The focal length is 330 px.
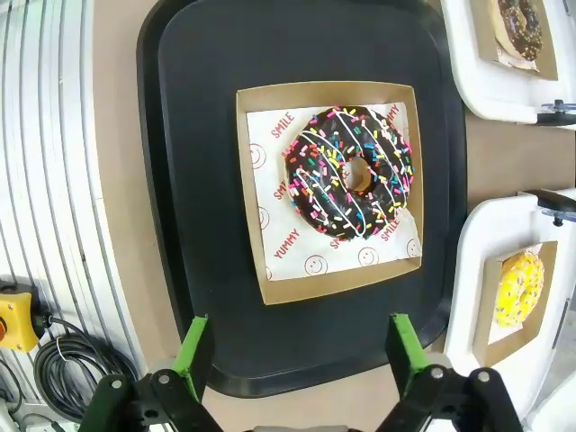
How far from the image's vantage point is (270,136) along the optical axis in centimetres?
21.9

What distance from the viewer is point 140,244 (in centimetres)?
22.3

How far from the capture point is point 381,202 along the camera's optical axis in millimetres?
217

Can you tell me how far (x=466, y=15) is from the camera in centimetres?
24.3

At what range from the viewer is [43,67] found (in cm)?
28.0

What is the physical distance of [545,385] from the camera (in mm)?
408

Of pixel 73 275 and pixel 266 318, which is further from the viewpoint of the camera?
pixel 73 275

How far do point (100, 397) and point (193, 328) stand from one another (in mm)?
51

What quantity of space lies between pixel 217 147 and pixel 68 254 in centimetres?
26.6

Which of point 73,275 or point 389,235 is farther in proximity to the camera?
point 73,275

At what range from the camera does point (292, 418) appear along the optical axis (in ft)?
0.95

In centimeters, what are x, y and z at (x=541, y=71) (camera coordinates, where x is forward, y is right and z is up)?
(26.0, 28.9, 17.2)

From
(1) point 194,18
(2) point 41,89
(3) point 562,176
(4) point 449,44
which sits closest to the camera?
(1) point 194,18

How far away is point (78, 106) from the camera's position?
30.4cm

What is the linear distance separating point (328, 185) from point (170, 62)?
14.3cm

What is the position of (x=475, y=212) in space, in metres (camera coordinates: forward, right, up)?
(0.266, 0.173, 0.009)

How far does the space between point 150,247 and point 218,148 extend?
88mm

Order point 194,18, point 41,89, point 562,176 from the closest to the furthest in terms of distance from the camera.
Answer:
point 194,18
point 41,89
point 562,176

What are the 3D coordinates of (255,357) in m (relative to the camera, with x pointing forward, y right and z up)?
(0.265, -0.029, -0.117)

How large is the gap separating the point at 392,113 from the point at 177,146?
157 millimetres

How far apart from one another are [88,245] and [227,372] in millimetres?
231

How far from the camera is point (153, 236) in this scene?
22.3 cm
